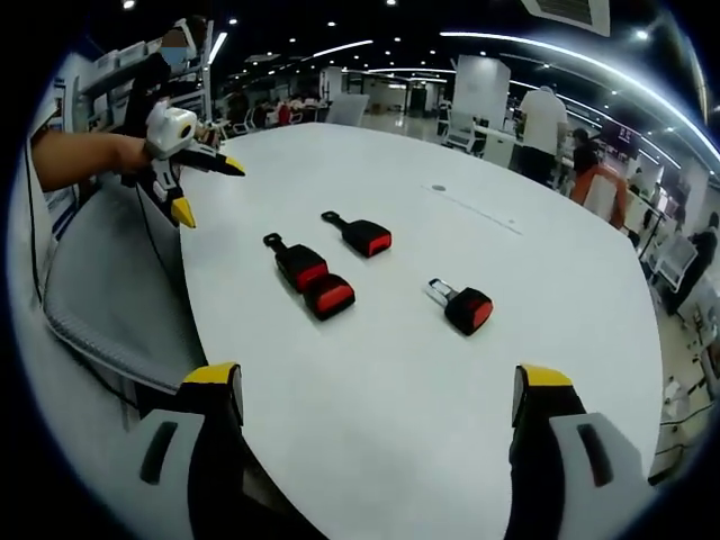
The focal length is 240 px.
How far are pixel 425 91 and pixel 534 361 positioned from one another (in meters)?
7.597

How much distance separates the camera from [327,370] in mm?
231

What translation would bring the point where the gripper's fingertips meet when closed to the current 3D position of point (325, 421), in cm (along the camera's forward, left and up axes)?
(6.2, 4.3, -7.9)

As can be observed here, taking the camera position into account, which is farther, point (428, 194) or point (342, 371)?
point (428, 194)

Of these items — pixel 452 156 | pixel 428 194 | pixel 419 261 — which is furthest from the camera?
pixel 452 156

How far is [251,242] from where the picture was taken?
1.319 ft

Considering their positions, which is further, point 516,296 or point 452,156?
point 452,156

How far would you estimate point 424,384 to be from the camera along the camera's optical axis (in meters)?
0.224

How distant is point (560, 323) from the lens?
28.7 centimetres

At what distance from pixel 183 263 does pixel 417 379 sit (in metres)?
0.421

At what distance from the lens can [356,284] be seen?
335mm

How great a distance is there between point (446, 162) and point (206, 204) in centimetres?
95.4

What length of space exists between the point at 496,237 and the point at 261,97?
666.4 cm

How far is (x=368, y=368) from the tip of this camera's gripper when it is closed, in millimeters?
119

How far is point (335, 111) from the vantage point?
69.56 inches

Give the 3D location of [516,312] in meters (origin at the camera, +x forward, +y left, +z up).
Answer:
(0.307, -0.224, -0.064)

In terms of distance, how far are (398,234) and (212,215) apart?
0.443 m

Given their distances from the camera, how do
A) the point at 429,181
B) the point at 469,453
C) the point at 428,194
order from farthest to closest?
the point at 429,181 → the point at 428,194 → the point at 469,453

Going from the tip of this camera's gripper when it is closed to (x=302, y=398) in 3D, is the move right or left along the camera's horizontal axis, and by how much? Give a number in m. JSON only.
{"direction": "left", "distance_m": 0.068}

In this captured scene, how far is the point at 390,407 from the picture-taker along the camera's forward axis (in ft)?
0.664

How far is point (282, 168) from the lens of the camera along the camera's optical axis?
2.498ft

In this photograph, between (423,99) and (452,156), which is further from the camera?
(423,99)

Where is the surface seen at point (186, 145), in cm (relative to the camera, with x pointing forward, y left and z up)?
(26.7, 29.7, 20.3)

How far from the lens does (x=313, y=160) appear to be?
33.28 inches

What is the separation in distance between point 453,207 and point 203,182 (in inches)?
33.63

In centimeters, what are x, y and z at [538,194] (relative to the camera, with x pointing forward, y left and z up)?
(85.8, -78.4, 34.8)

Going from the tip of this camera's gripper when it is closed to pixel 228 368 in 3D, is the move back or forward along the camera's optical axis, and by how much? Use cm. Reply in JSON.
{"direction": "back", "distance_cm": 3.5}
